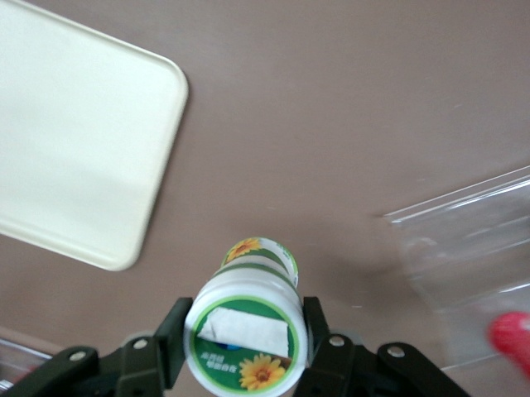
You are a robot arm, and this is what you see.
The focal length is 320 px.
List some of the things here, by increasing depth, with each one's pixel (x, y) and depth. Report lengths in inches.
1. white plastic tray: [89, 119], 14.8 in
2. clear plastic container: [466, 251], 16.0 in

